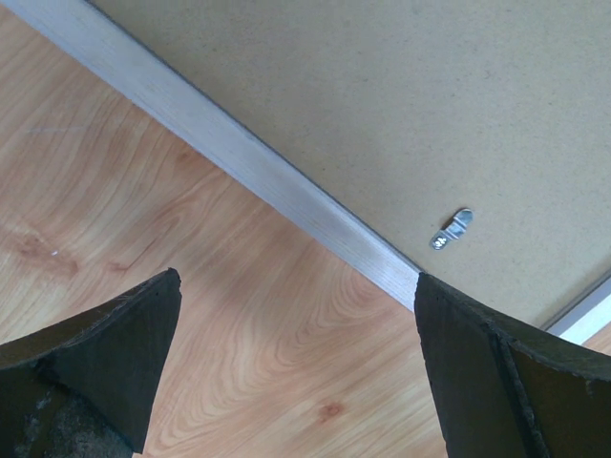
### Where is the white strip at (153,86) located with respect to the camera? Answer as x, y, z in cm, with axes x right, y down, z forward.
(-4.9, -4.8, 13.6)

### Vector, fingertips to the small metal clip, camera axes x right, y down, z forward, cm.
(6.9, -1.8, 3.2)

